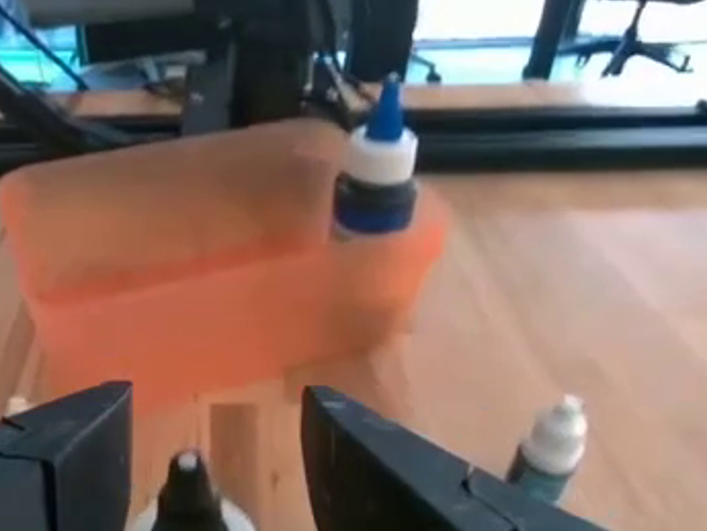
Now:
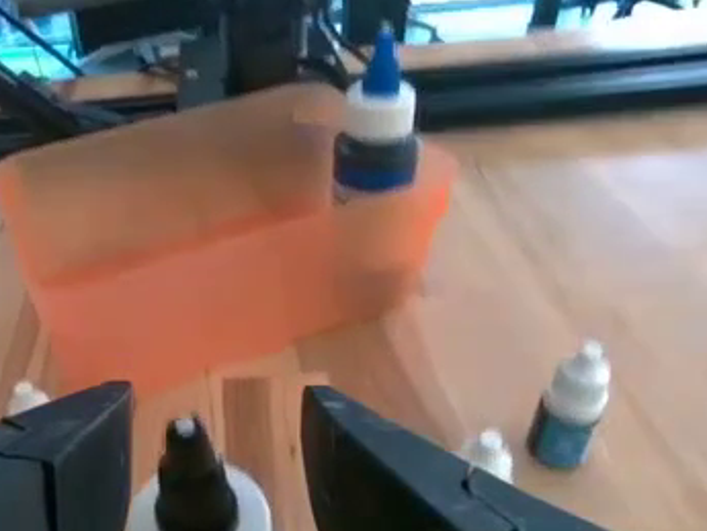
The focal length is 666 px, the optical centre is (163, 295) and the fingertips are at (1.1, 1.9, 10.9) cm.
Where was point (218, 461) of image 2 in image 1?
[215, 498]
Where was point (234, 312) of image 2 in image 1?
[227, 340]
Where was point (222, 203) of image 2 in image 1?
[220, 232]
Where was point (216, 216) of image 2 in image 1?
[213, 244]
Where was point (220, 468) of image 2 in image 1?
[216, 505]
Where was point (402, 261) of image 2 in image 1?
[393, 301]
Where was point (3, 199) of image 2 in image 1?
[7, 212]
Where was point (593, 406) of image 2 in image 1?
[569, 457]
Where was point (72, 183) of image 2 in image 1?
[77, 201]
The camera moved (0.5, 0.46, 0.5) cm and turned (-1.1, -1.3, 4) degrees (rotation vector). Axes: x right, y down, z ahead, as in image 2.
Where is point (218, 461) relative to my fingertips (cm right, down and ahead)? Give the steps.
Match in image 1: (215, 498)
Lens distortion: small
Corrected for the turn = (215, 498) rotated by (1.1, 1.3, -4) degrees = (243, 480)
Parallax in x = 243 - 218 = 25 px
Pixels from centre = 243 - 163 = 80 px
Depth = (focal length * move right - pixels from centre * move ahead) / parallax = (666 * 0.5 - 80 * 0.5) / 25 = (333 - 40) / 25 = 293 / 25 = 11.7 cm
Right of the camera = (x - centre x) * depth / focal length = (218 - 163) * 11.7 / 666 = 1.0 cm
Down from the camera = (y - centre y) * depth / focal length = (461 - 295) * 11.7 / 666 = 2.9 cm
From the fingertips = (right, down, depth) - fingertips = (1.0, 2.9, 11.7) - (1.1, 1.9, 10.9) = (-0.1, 1.0, 0.8) cm
Would closing now pinch that exact spot? maybe
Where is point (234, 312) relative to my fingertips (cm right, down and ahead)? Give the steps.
Match in image 1: (227, 340)
Lens distortion: small
Corrected for the turn = (227, 340) rotated by (1.1, 1.3, -4) degrees = (245, 322)
Parallax in x = 245 - 234 = 11 px
Pixels from centre = 245 - 163 = 82 px
Depth = (focal length * move right - pixels from centre * move ahead) / parallax = (666 * 0.5 - 82 * 0.5) / 11 = (333 - 41) / 11 = 292 / 11 = 26.5 cm
Right of the camera = (x - centre x) * depth / focal length = (234 - 163) * 26.5 / 666 = 2.8 cm
Down from the camera = (y - centre y) * depth / focal length = (312 - 295) * 26.5 / 666 = 0.7 cm
From the fingertips = (right, down, depth) - fingertips = (2.8, 0.7, 26.5) - (1.1, 1.9, 10.9) = (1.7, -1.2, 15.6) cm
Would closing now pinch that exact spot? no
